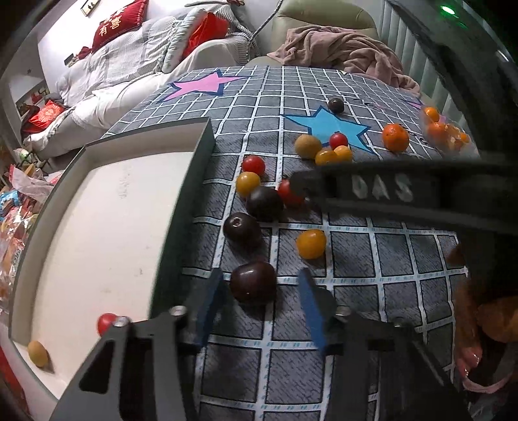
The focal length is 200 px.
Would a 2 inches gap between the fingers be too small for the dark plum? Reply YES or NO. Answer: NO
Horizontal direction for moving the red tomato seen at (105, 322) to the dark plum? (left/right) Answer: right
Considering only the vertical axis of the image, is the box seen at (181, 207) down or up from the dark plum? Answer: up
Given the red tomato seen at (105, 322), is the box seen at (181, 207) down or up from it in the picture? Answer: up
Which direction must the box seen at (181, 207) be moved, horizontally, to be centred in the photograph? Answer: right
